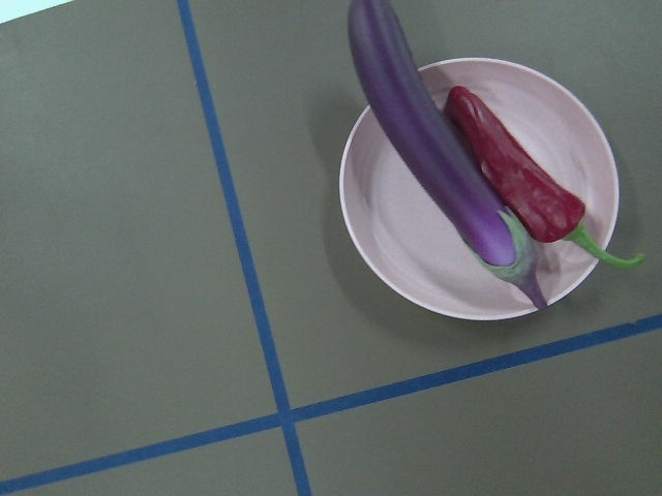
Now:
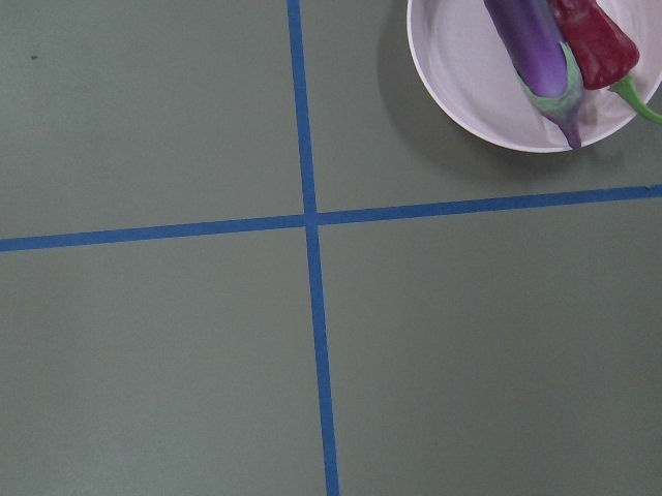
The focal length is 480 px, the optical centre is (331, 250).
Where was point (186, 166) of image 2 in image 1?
[152, 382]
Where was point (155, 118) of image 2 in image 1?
[116, 337]
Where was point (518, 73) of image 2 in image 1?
[466, 242]
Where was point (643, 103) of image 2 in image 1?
[603, 250]
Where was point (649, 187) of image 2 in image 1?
[634, 323]
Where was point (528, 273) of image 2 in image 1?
[525, 439]
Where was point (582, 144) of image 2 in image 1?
[549, 302]
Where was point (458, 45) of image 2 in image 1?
[403, 214]
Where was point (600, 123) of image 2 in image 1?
[564, 270]
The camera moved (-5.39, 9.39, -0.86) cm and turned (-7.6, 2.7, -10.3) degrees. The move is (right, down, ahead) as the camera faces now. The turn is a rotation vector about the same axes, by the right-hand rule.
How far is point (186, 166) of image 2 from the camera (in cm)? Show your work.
Match in image 1: (152, 382)
Lens distortion: small
Without the rotation = (152, 382) rotated by (7.6, -2.7, 10.3) degrees = (115, 282)
Parallax in y = 282 - 166 = 116 px
Pixels from centre = 282 - 250 = 32 px
Depth = (focal length × move down - pixels from centre × move ahead) / parallax = (480 × 9.39 - 32 × (-0.86)) / 116 = (4507.2 - (-27.52)) / 116 = 4534.72 / 116 = 39.1 cm
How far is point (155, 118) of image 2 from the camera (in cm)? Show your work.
Match in image 1: (116, 337)
Lens distortion: small
Without the rotation = (116, 337) rotated by (7.6, -2.7, 10.3) degrees = (84, 232)
Parallax in y = 232 - 118 = 114 px
Pixels from centre = 232 - 250 = -18 px
Depth = (focal length × move down - pixels from centre × move ahead) / parallax = (480 × 9.39 - (-18) × (-0.86)) / 114 = (4507.2 - 15.48) / 114 = 4491.72 / 114 = 39.4 cm
